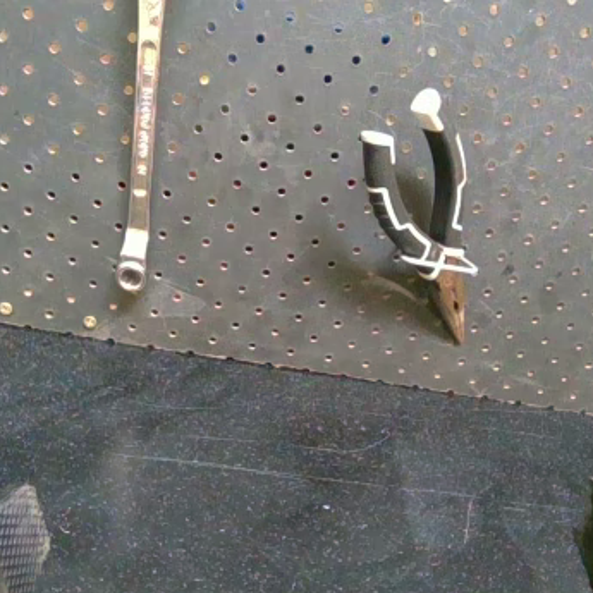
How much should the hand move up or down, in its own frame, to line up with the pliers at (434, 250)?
Down 3.3 cm
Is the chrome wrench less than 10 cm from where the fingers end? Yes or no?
No
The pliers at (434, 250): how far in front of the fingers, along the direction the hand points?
22.5 cm
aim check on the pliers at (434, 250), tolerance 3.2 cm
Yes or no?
No
